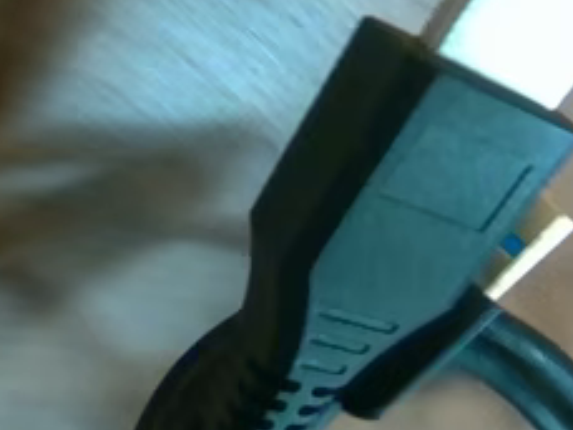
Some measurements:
Operator: Tell me: the point at (498, 413) or the point at (388, 126), which is nearer the camera?
Robot: point at (388, 126)
Operator: Tell me: the point at (13, 315) or the black plug at pixel (423, 204), which is nearer the camera?
Robot: black plug at pixel (423, 204)
Operator: Tell me: the point at (556, 318) or the point at (302, 375), which is nearer the camera?
Robot: point at (302, 375)
Operator: Where along the depth axis is the point at (89, 378), counting from the camera in centimetres?
Robot: 12.9
Operator: distance camera the point at (71, 265)
(Unit: centimetres)
Robot: 11.6
Operator: Between the black plug at pixel (423, 204) and the point at (302, 375), what's the distance in centimetres?
Robot: 2.2
Operator: What is the true 3D distance from the point at (89, 378) to the point at (71, 265) in centimetres?
Robot: 2.4
Operator: Any idea how far the point at (388, 126) is from the point at (13, 315) in centimetres?
Robot: 6.9
